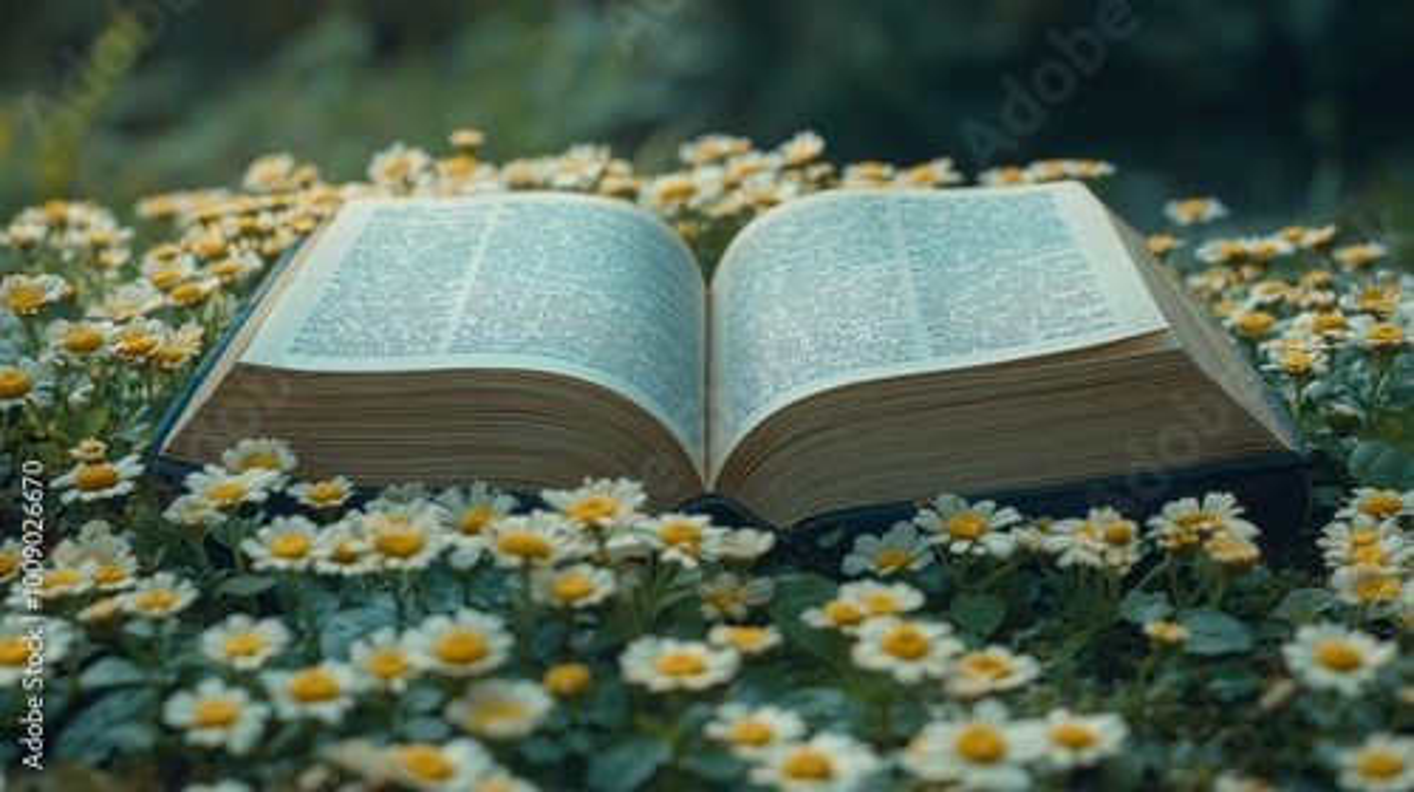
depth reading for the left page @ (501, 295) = 36.3 inches.
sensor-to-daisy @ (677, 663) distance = 30.2 inches.
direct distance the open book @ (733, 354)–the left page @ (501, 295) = 2.8 inches.
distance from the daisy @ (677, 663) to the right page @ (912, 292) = 7.8 inches.
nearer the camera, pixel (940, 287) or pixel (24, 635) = Pixel (24, 635).
